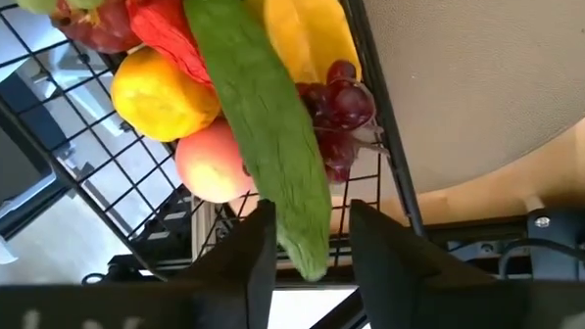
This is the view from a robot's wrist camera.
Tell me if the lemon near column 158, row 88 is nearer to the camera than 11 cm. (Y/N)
N.
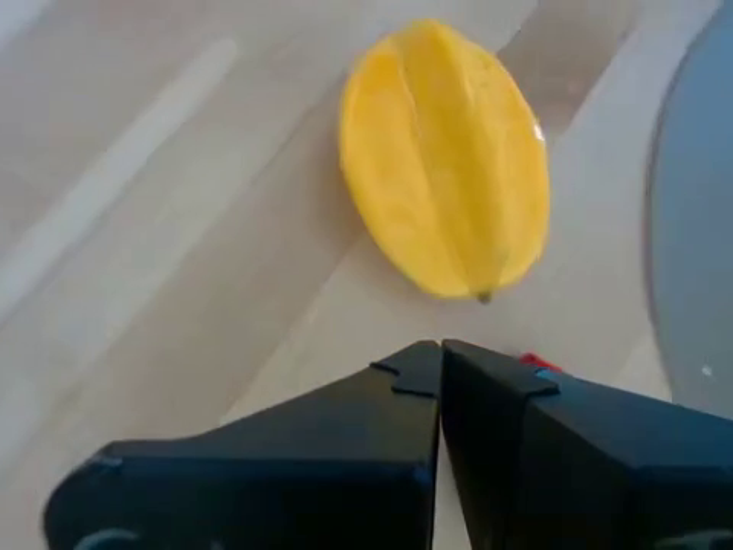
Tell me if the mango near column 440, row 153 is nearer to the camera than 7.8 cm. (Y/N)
N.
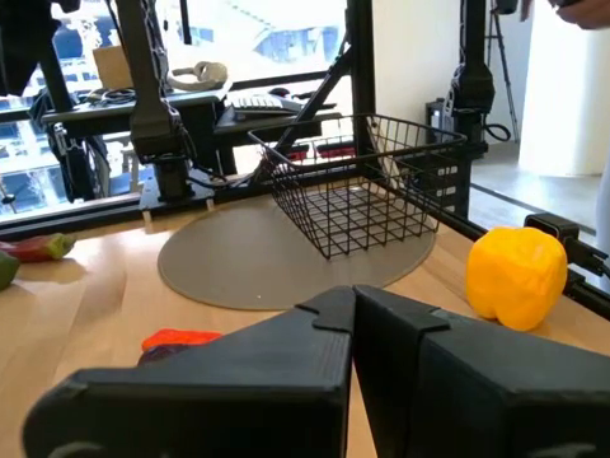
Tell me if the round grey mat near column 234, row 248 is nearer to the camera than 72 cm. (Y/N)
Y.
